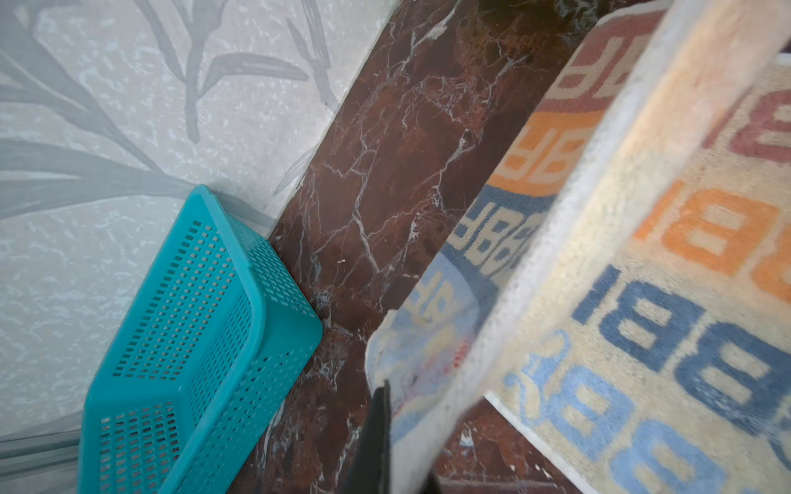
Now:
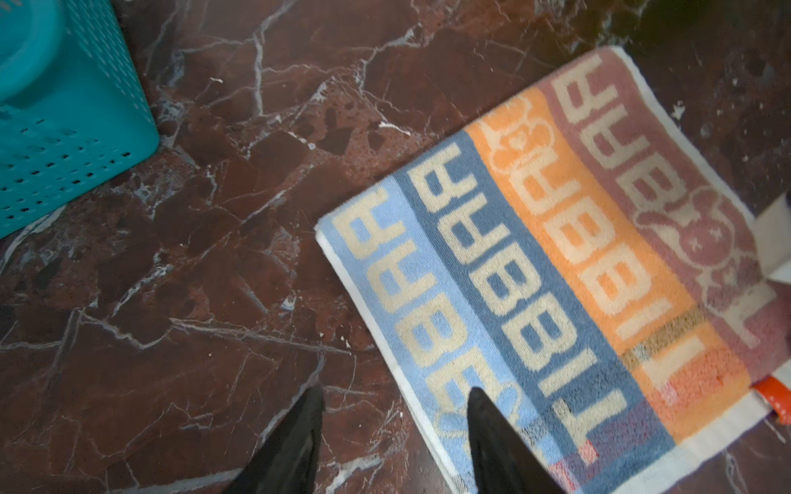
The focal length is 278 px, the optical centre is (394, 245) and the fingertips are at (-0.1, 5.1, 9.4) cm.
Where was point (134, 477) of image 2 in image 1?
out of view
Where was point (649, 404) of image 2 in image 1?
out of view
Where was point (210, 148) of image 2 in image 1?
[355, 315]
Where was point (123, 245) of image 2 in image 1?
[325, 419]
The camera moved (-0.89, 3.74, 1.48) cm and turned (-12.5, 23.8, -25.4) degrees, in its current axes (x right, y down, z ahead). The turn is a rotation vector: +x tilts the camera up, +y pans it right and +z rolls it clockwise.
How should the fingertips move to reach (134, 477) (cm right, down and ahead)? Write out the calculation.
Match in image 1: out of view, so can't triangulate
Depth by eye ~ 19.0 cm
Right of the camera ~ -17.8 cm
Down from the camera ~ 14.9 cm
Offset = (right, down, depth) - fingertips = (-17.8, 14.9, 19.0) - (-0.1, 5.1, 9.4) = (-17.7, 9.8, 9.6) cm
Between the fingers? no
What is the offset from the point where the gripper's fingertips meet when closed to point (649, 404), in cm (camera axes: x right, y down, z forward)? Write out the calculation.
Match in image 1: out of view, so can't triangulate
Depth by eye ~ 17.6 cm
Right of the camera ~ 16.2 cm
Down from the camera ~ 9.4 cm
Offset = (right, down, depth) - fingertips = (16.2, 9.4, 17.6) - (-0.1, 5.1, 9.4) = (16.3, 4.3, 8.2) cm
Between the fingers? no
